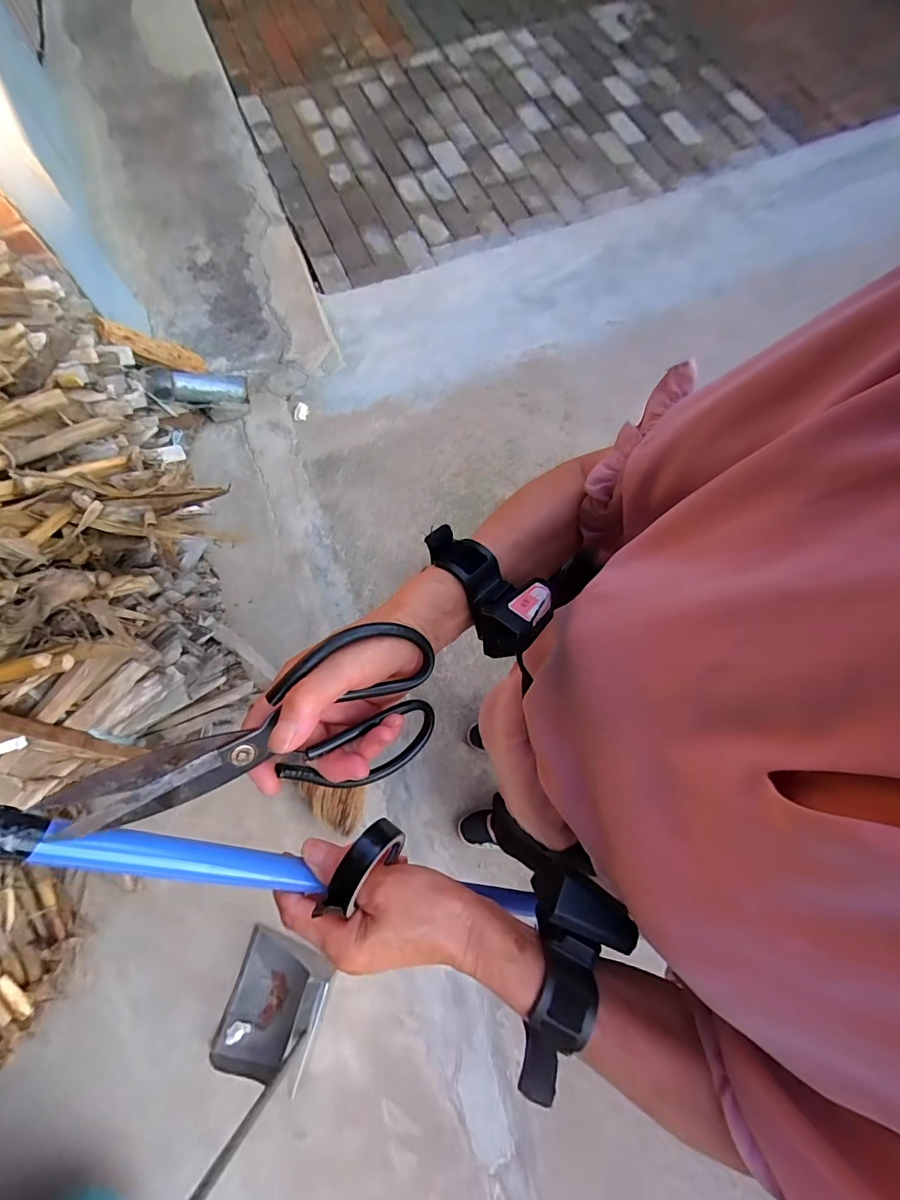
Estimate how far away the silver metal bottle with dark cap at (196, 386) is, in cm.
145.7
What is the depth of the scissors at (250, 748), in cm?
25.5
